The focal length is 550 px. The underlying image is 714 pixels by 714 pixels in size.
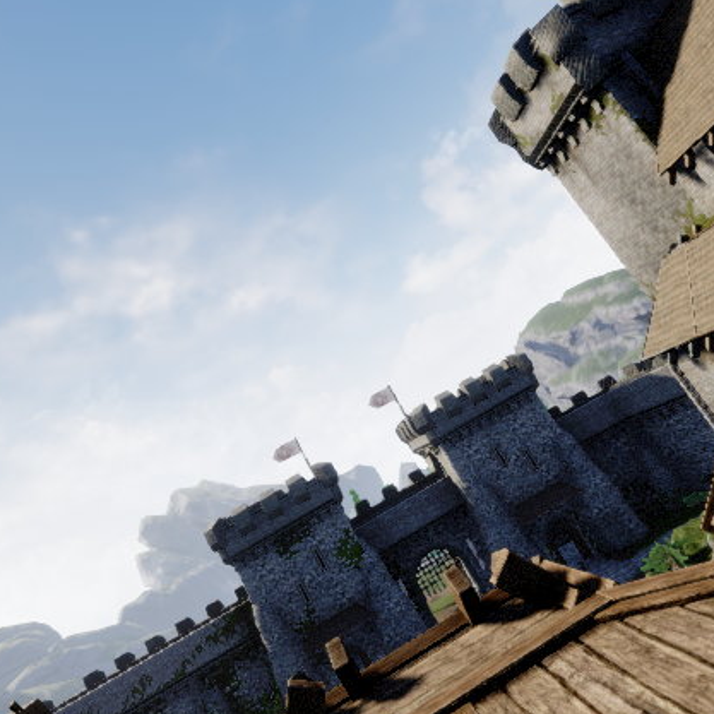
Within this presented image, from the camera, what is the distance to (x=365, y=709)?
4592mm

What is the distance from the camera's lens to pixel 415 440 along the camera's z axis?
2138 inches

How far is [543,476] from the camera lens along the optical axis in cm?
4809

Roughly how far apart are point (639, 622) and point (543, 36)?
2568 cm

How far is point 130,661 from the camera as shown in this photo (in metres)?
48.6

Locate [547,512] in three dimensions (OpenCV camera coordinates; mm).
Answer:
(15558, 12861, 47415)

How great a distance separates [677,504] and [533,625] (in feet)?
169

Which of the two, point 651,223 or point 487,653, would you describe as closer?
point 487,653

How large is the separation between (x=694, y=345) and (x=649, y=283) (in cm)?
636

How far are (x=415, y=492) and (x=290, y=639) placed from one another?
17.3 meters

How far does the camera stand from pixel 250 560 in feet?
147

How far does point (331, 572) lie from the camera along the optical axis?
45.1 metres

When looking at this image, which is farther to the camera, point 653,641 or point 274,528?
point 274,528

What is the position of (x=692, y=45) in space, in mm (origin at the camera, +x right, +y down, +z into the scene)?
(12284, -11538, 20813)

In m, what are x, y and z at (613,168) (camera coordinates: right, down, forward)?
(11.37, -8.47, 25.15)

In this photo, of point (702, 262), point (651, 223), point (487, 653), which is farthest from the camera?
point (651, 223)

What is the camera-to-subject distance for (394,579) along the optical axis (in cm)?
4844

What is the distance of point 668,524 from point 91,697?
48374mm

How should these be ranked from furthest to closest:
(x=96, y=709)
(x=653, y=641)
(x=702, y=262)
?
(x=96, y=709)
(x=702, y=262)
(x=653, y=641)

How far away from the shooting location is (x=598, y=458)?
167 ft

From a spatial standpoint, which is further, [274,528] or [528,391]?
[528,391]

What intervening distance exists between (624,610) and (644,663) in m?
0.63

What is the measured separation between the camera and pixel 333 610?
44469 mm
